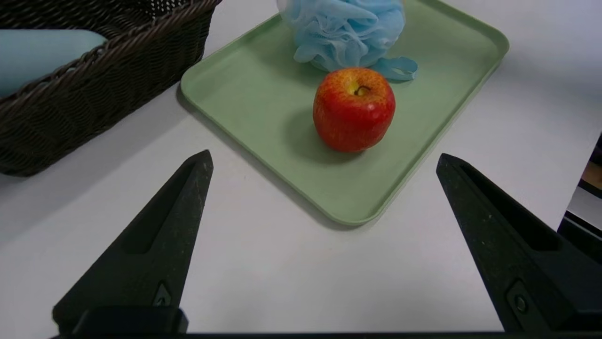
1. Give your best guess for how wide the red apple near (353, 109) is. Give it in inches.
3.0
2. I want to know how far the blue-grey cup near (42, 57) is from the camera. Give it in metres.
0.263
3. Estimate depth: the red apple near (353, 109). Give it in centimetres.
26.5
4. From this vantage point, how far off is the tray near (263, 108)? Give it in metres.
0.344
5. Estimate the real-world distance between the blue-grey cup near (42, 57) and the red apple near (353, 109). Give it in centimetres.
27.6
